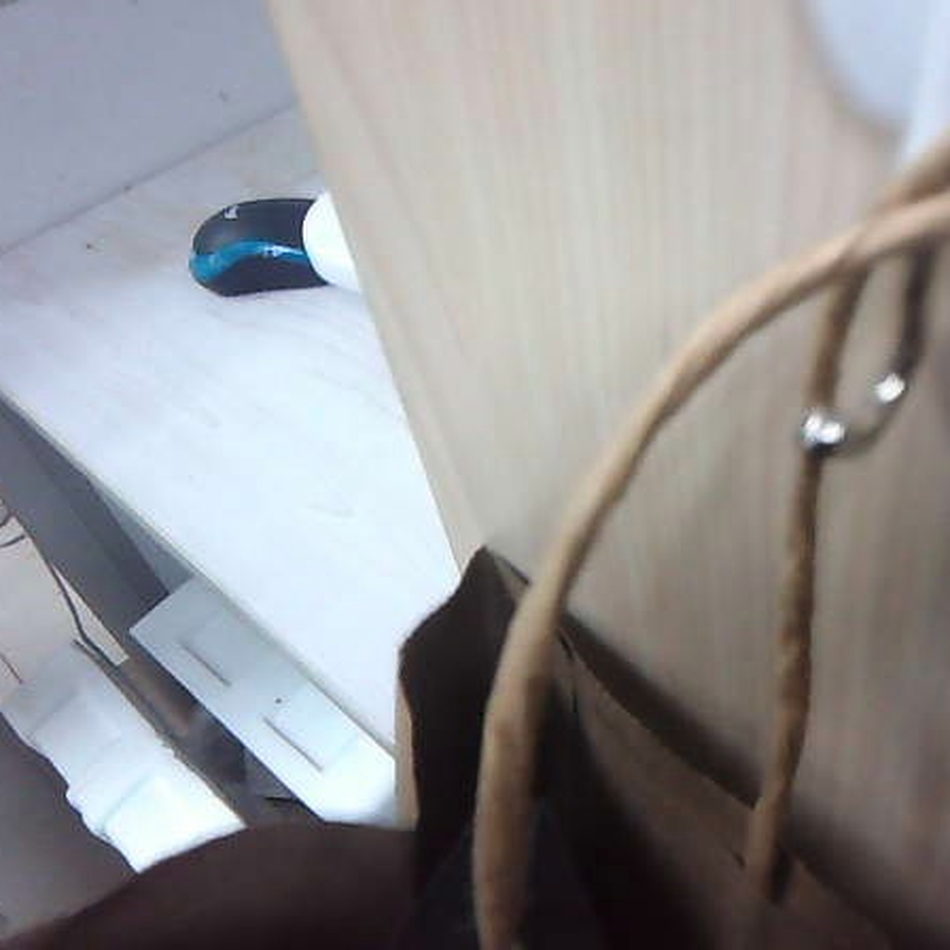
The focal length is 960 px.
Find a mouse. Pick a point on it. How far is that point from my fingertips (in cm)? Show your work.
Where the fingertips would meet: pixel (517, 813), depth ≈ 9.6 cm
Mouse: pixel (249, 244), depth ≈ 51.3 cm
Ahead = object depth - fingertip depth = 51.3 - 9.6 = 41.7 cm
Right of the fingertips ≈ -18.1 cm
Down from the fingertips ≈ -14.0 cm
Total distance = √(ahead² + right² + down²) = √(41.7² + (-18.1)² + (-14.0)²) = 47.6 cm
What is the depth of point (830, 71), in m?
0.073
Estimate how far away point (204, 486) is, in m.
0.430
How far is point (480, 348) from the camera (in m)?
0.133
